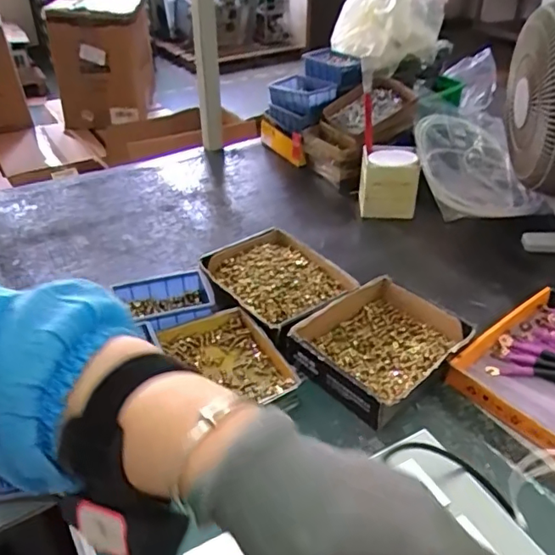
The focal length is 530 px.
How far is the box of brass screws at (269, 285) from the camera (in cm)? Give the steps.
Opposite edges: (200, 259), (358, 285)
Actual size ~ 25.1 cm
Size in the image = sqrt((358 - 200)**2 + (285 - 259)**2) = 160 px
Distance from the camera = focal length * actual size / size in the image = 530 * 25.1 / 160 = 83.1 cm
